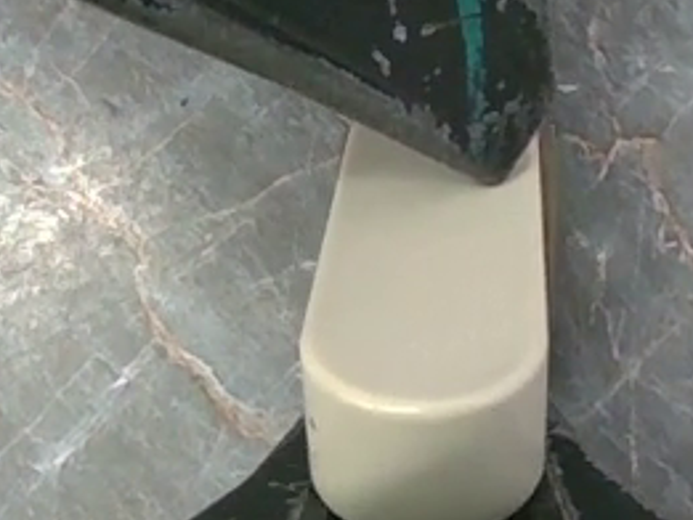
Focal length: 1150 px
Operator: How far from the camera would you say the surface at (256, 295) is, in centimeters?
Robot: Roughly 16.6 cm
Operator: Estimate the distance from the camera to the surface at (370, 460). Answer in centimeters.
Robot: Roughly 10.6 cm
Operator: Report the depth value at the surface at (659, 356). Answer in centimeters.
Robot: Roughly 16.2 cm
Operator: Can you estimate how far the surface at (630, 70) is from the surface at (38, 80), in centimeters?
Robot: Roughly 8.6 cm
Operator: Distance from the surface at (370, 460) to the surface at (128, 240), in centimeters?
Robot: Roughly 7.3 cm
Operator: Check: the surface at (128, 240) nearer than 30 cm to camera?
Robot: Yes
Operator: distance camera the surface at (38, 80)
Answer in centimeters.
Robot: Roughly 17.0 cm
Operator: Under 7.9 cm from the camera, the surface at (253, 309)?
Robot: No
